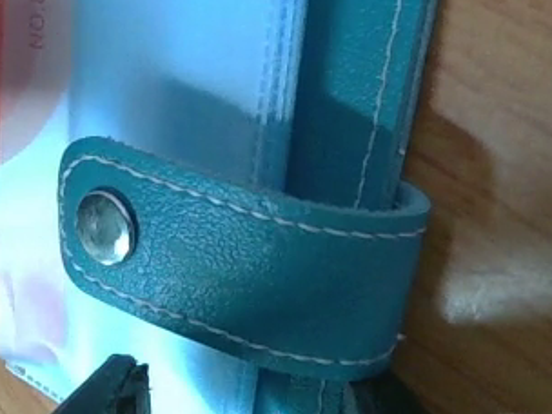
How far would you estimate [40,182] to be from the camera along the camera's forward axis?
0.114m

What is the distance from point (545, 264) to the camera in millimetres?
80

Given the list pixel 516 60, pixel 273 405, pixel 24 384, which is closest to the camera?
pixel 516 60

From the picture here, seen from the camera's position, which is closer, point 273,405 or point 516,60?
point 516,60

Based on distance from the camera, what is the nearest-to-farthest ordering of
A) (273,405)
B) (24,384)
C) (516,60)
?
(516,60)
(273,405)
(24,384)

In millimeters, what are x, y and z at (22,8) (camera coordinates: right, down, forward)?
(-40, -31, 107)

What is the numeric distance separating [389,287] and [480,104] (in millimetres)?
23

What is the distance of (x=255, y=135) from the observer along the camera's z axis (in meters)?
0.086

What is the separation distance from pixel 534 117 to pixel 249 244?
3.4cm

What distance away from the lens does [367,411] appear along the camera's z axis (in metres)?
0.080

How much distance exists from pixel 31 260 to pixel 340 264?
6.3cm

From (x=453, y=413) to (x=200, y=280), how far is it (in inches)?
1.43

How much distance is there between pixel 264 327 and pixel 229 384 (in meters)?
0.020

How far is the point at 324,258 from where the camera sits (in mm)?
78

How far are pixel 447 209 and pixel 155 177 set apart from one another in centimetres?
3.5

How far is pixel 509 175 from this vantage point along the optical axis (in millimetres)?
81

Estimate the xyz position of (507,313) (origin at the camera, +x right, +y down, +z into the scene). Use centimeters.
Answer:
(2.7, 1.2, 8.5)

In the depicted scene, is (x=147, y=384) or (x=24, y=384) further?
(x=24, y=384)

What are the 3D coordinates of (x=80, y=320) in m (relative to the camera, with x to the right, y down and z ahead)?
(-0.032, 0.019, 0.117)

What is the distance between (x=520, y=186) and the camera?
8.0 centimetres

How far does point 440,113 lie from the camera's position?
8.4 centimetres

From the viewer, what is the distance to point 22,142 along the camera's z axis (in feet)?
0.371
